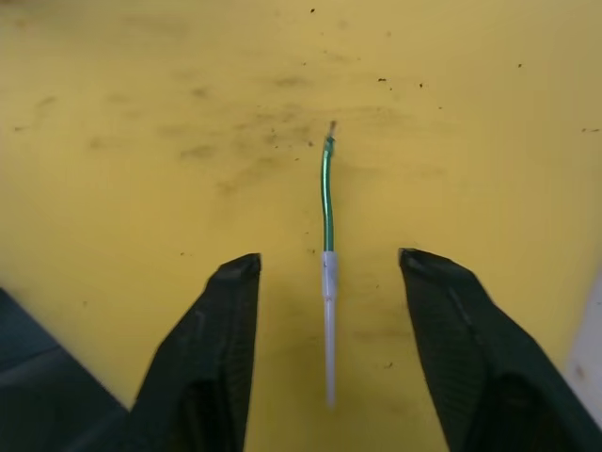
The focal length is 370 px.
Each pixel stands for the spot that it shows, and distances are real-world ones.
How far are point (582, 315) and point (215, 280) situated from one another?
111 millimetres

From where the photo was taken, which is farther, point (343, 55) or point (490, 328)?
point (343, 55)

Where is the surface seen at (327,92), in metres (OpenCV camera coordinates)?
(0.011, -0.052, 0.145)

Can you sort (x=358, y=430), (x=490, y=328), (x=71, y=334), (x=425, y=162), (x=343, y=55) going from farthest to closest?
(x=343, y=55) > (x=425, y=162) > (x=71, y=334) > (x=358, y=430) > (x=490, y=328)

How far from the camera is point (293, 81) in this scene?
0.15 m

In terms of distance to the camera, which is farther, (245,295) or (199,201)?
(199,201)

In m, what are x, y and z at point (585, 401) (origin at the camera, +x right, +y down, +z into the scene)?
(0.081, 0.051, 0.103)

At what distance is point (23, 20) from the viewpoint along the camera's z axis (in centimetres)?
16.0

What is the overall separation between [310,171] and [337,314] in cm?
5.2

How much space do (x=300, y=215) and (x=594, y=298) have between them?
0.319ft

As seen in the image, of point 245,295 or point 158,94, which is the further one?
point 158,94

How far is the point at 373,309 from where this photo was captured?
0.352ft

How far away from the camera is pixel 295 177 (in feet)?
0.43

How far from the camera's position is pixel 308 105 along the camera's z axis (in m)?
0.14

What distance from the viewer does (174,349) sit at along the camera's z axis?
6.3cm

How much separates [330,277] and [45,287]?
0.295ft

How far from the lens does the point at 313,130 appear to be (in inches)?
5.44

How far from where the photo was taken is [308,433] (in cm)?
8.5

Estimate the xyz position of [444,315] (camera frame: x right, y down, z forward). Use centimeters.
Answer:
(2.9, 1.8, 7.2)

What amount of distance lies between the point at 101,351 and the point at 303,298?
61 millimetres

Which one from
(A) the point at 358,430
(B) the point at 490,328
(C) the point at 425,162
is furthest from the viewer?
(C) the point at 425,162

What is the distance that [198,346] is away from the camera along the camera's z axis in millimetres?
63
